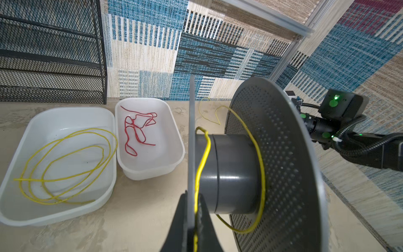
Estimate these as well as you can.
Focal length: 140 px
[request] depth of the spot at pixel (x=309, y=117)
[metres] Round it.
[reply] 0.37
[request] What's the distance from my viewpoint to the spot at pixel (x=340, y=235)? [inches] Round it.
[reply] 17
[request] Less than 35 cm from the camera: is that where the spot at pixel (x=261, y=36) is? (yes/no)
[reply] no
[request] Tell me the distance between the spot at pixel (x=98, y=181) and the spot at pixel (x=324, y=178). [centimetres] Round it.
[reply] 85
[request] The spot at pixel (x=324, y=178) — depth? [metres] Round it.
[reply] 0.62
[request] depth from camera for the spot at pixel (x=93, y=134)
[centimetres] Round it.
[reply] 40
